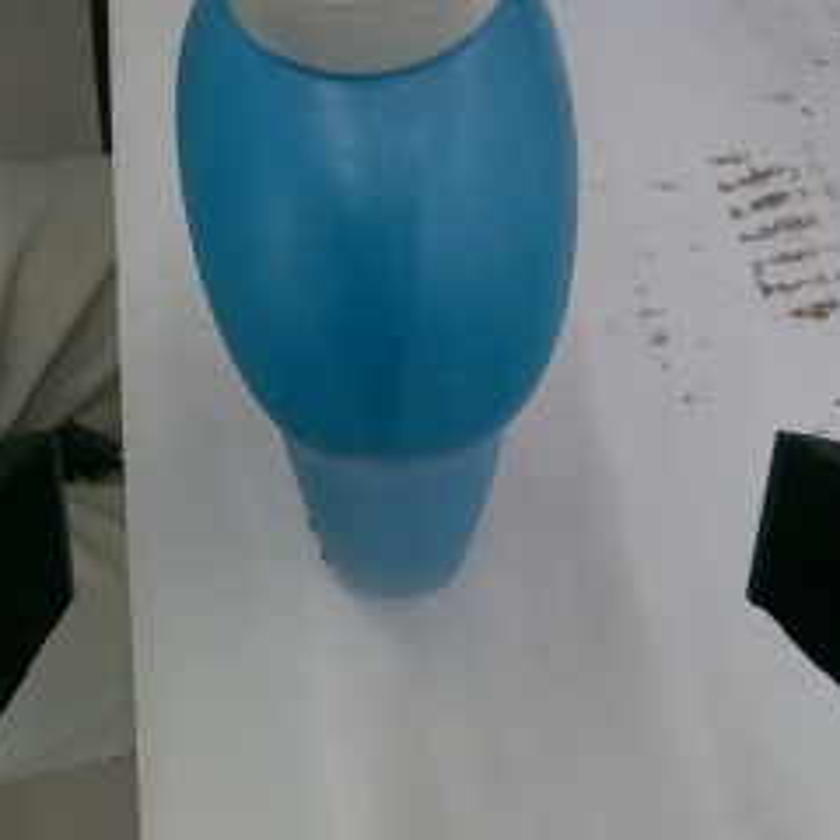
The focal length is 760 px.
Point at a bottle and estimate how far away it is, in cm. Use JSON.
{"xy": [379, 225], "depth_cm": 8.6}
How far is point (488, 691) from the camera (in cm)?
22.4
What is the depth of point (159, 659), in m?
0.235
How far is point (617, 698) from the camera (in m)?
0.221
